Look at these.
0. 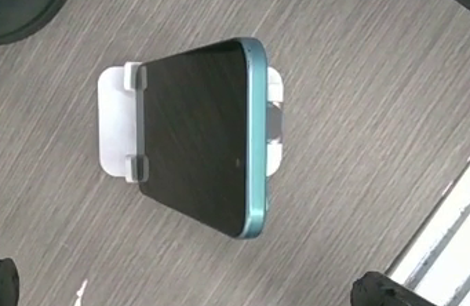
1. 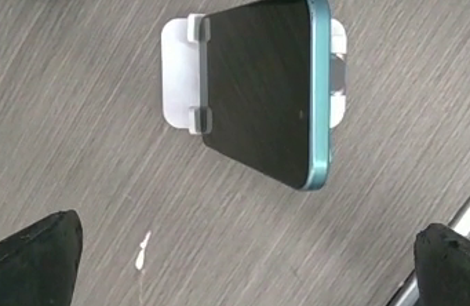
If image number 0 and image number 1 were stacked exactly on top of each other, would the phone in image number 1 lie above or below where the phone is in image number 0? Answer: above
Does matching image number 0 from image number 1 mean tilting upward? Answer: yes
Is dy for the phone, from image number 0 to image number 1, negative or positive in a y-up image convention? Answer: positive
